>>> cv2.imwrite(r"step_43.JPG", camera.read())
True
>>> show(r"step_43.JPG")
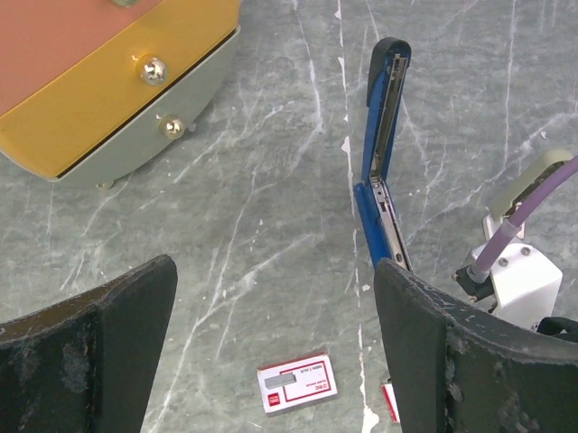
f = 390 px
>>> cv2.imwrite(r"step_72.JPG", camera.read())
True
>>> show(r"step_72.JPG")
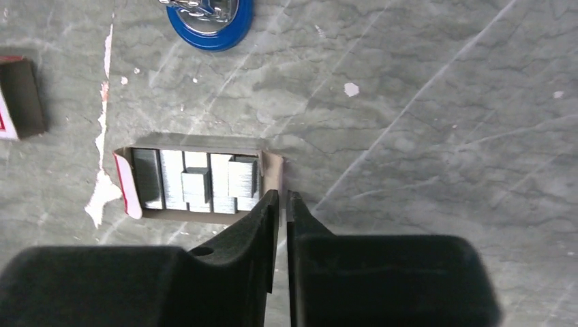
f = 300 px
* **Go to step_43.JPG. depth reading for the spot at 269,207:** 42.1cm.
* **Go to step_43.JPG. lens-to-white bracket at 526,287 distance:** 24.5cm.
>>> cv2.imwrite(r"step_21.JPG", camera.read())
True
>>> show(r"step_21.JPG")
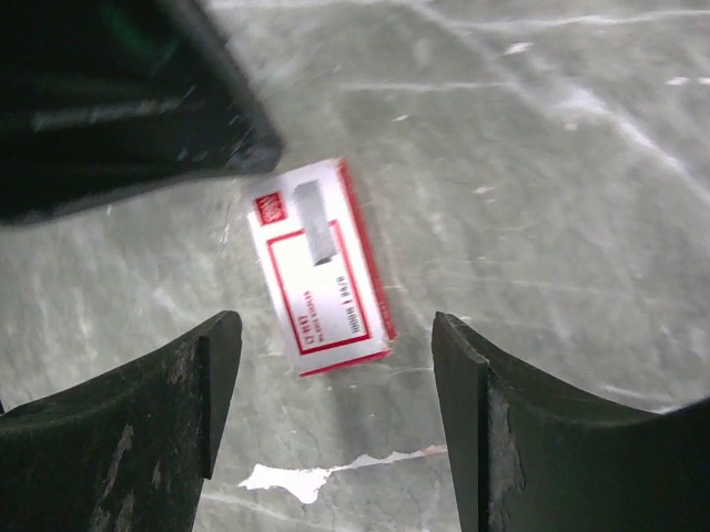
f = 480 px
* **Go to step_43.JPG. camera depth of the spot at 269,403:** 34.7cm.
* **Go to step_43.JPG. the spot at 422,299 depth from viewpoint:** 9.9cm.
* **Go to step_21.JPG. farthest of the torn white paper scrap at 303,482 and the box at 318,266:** The torn white paper scrap.
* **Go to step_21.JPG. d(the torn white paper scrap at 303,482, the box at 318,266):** 9.4cm.
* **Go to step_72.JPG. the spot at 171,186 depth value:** 16.5cm.
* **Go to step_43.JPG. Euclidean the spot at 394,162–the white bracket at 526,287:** 23.9cm.
